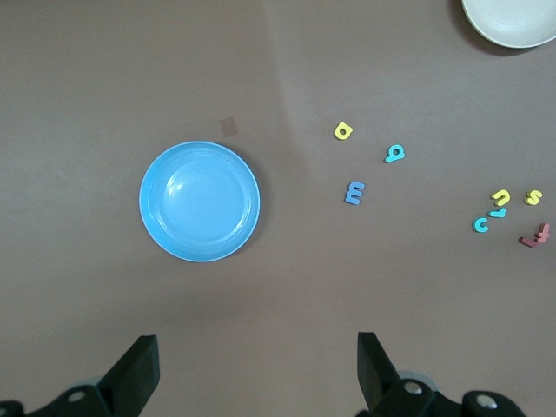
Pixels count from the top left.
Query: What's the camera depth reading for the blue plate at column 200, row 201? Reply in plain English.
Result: The depth is 56.9 centimeters.
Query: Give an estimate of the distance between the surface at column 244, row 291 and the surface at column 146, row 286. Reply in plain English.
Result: Around 17.4 centimeters.
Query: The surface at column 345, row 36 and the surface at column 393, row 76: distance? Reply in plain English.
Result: Somewhere around 10.1 centimeters.
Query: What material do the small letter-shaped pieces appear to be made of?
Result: The small letter-shaped pieces appear to be made of plastic or foam.
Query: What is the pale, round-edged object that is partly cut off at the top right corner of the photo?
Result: It is a white dish, such as a plate or shallow bowl.
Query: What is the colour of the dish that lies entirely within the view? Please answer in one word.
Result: Blue
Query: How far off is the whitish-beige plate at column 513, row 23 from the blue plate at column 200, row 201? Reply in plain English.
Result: ~58.7 centimeters
